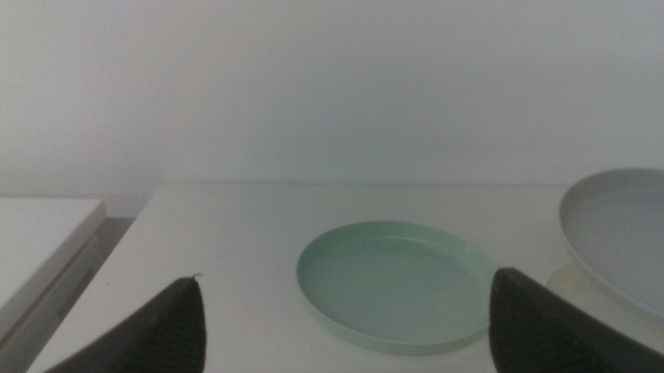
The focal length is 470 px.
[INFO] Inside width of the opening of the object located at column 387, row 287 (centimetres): 17.6 centimeters
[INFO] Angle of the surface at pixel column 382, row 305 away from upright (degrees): 90 degrees
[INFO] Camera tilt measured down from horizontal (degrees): 25 degrees
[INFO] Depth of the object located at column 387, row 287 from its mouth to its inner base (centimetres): 1.5 centimeters
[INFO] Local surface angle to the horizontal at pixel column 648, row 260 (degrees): 4 degrees
